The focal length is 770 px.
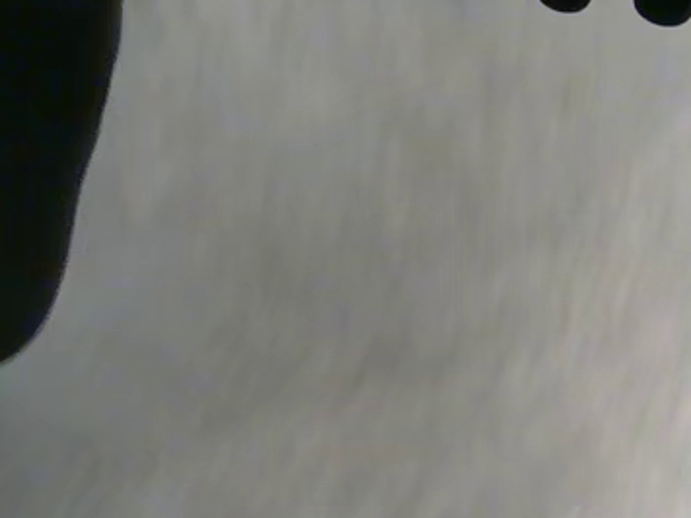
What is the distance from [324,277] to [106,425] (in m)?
0.272

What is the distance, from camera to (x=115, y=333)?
76.5cm

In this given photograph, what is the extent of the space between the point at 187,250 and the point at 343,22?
25.5 centimetres

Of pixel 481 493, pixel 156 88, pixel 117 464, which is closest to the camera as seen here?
pixel 156 88

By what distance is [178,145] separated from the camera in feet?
2.268

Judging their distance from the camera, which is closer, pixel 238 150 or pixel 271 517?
pixel 238 150

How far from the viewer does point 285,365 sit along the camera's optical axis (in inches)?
33.04

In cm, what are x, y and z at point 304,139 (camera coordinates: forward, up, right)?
(71.9, 11.0, -3.6)

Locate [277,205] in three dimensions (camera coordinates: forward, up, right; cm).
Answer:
(74.4, 5.1, -6.3)

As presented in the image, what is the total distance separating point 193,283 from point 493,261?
32.3 cm

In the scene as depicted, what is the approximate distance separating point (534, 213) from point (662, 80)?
19.4 centimetres

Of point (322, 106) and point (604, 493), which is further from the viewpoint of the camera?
point (604, 493)

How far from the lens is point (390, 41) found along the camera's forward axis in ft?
2.282

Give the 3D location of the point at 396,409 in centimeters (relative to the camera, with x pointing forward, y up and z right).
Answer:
(91.6, -18.1, 6.2)

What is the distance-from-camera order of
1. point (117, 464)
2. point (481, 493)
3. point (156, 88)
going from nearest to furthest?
point (156, 88)
point (117, 464)
point (481, 493)

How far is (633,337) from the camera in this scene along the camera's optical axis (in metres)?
0.968

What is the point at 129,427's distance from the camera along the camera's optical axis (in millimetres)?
824

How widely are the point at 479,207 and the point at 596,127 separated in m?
0.150

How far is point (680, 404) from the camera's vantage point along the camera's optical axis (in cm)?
106.2

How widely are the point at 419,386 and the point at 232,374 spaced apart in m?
0.224

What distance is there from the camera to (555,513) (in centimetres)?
110.6

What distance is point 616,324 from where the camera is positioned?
946 millimetres

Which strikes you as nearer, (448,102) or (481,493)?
(448,102)
